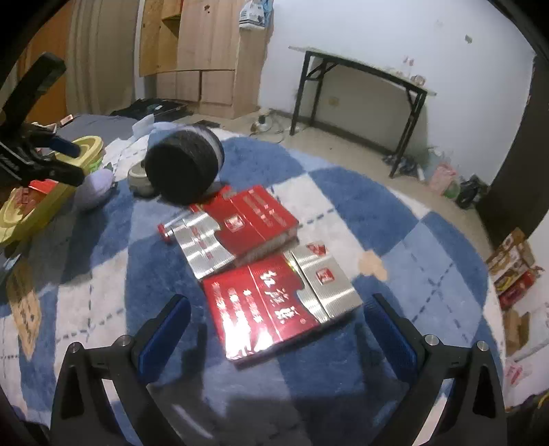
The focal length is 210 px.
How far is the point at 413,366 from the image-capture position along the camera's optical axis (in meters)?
0.059

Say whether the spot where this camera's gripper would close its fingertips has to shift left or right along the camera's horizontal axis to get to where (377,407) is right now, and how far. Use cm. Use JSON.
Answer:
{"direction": "right", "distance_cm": 8.3}

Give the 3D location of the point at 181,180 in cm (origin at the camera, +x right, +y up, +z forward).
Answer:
(-10.3, 5.8, 21.2)

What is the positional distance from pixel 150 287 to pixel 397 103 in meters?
1.910

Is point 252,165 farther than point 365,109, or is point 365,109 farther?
point 365,109

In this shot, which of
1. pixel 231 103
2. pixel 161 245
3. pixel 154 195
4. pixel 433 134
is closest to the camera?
pixel 161 245

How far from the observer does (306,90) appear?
1.591m

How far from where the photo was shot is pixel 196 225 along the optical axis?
19.1cm

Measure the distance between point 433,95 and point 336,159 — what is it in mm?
890

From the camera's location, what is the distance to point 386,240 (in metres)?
0.214

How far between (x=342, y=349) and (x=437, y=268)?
14.9 centimetres

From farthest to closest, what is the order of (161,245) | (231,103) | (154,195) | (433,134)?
(231,103) > (433,134) > (154,195) > (161,245)

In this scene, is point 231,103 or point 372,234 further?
point 231,103

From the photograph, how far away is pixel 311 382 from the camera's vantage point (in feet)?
0.462

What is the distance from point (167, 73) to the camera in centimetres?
152.6

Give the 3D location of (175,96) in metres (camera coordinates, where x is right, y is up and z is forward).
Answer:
(-1.028, 1.394, 1.686)

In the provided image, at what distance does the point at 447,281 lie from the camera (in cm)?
18.9

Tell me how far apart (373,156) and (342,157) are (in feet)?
1.079

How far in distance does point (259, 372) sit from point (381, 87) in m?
1.911

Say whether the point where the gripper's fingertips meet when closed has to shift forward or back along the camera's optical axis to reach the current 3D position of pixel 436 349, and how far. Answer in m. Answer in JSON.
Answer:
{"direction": "back", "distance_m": 0.070}

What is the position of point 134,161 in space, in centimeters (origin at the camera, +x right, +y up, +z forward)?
(-23.2, 11.9, 28.0)

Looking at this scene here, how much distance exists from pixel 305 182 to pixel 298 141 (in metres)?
1.415

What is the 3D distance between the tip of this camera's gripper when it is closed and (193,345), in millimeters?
92

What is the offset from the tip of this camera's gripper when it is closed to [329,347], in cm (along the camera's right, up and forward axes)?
(4.2, -5.7, 2.9)

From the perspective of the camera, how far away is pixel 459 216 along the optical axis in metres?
1.176

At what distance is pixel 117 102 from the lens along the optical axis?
1.446 meters

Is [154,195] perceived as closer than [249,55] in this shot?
Yes
